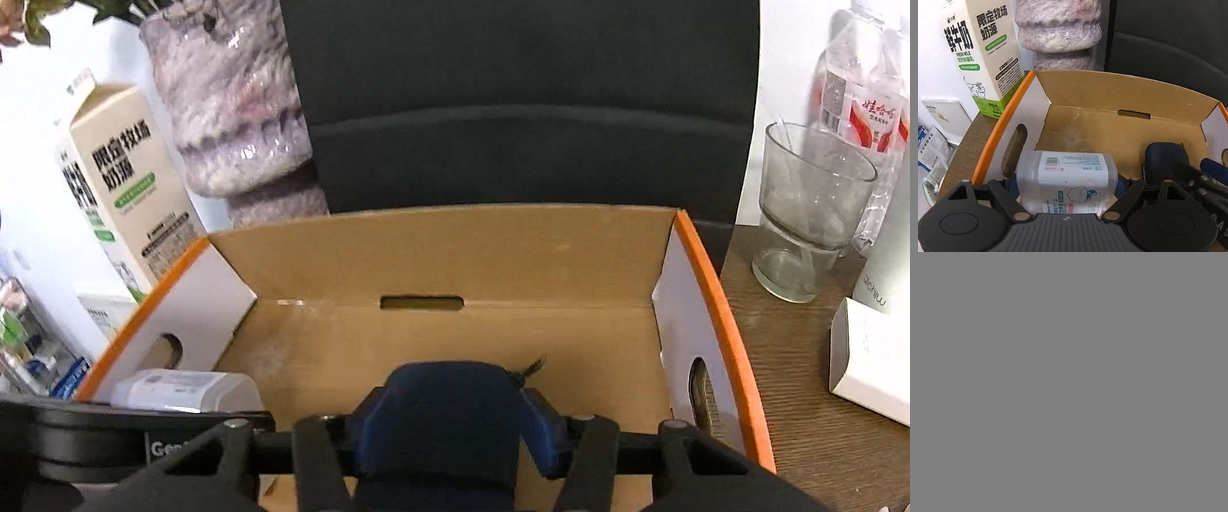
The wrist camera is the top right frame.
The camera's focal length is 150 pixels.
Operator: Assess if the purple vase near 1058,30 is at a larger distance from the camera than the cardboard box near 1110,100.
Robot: No.
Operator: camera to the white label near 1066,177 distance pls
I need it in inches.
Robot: About 4.4 inches.
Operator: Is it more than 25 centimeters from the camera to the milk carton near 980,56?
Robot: No.
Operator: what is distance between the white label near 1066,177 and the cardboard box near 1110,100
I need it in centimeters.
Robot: About 16.2 centimeters.
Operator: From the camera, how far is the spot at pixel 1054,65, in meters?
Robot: About 0.221 meters.
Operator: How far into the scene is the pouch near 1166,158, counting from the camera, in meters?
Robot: About 0.164 meters.
